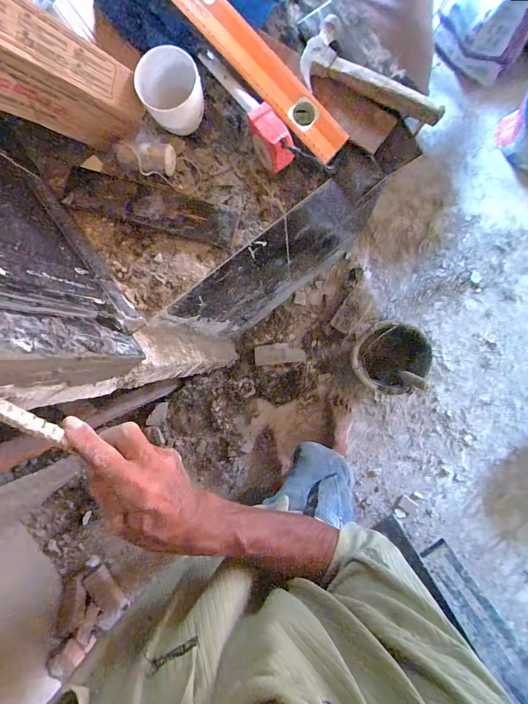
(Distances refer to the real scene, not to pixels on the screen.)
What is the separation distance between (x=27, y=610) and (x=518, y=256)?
220.6 centimetres

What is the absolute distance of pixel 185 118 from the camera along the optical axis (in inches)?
20.35

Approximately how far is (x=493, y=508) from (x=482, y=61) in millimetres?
1663

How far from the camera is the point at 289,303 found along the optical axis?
4.309 ft

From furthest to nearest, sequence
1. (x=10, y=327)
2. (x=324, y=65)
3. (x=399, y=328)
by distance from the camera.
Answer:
(x=399, y=328) > (x=324, y=65) > (x=10, y=327)

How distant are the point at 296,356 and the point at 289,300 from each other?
223 millimetres

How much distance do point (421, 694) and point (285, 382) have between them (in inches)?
42.71

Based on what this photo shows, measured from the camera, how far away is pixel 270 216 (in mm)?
562

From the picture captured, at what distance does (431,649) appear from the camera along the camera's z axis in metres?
0.250

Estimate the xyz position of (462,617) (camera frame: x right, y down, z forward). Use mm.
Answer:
(626, 839, 1064)

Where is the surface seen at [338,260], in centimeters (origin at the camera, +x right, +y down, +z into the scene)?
(28.7, -35.7, 129.5)

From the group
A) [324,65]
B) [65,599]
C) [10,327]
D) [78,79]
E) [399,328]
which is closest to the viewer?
[10,327]

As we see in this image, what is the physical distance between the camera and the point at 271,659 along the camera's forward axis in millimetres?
220

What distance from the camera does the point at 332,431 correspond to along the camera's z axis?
1187mm

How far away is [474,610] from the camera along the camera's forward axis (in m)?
1.042

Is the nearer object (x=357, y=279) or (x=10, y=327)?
(x=10, y=327)

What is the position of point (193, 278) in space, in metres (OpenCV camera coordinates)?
(-0.120, -0.125, 0.571)

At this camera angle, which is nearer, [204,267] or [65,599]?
[204,267]

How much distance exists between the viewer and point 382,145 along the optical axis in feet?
1.766

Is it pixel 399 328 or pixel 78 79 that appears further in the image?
pixel 399 328

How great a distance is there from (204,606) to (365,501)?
1.131 meters

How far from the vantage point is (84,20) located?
23.17 inches

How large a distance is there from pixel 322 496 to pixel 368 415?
0.700 meters
